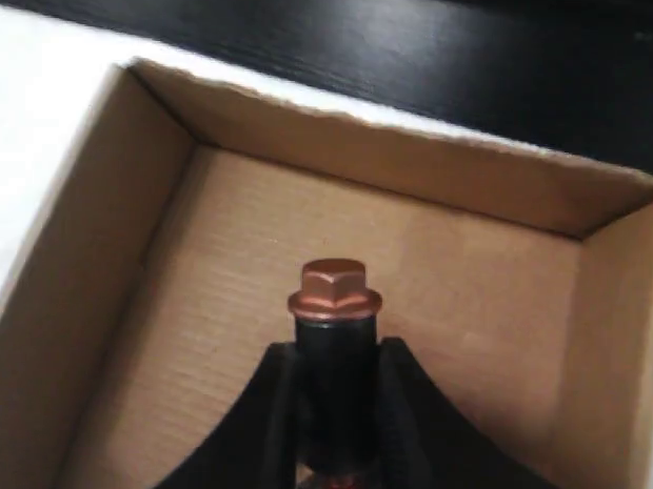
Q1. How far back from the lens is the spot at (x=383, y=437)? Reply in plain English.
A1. 10.6 centimeters or so.

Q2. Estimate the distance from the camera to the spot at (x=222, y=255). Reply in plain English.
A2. That's 17.6 centimeters.

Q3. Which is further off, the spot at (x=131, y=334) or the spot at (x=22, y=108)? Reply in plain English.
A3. The spot at (x=22, y=108), by depth.

